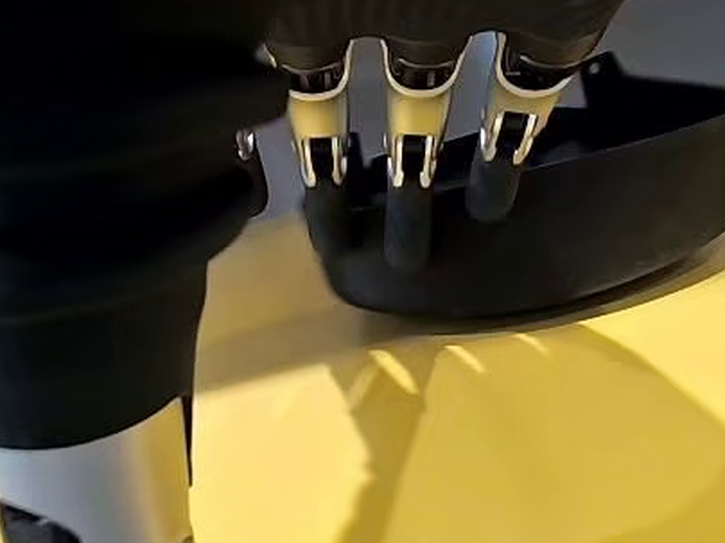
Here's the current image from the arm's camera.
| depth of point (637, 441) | 0.12 m. |
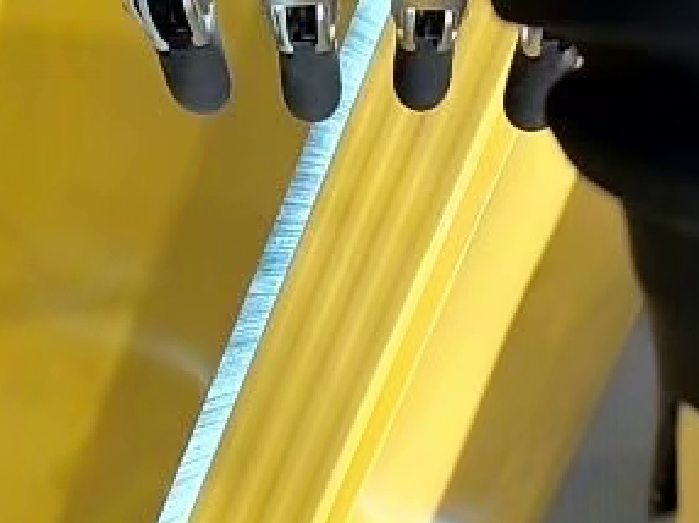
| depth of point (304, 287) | 0.22 m. |
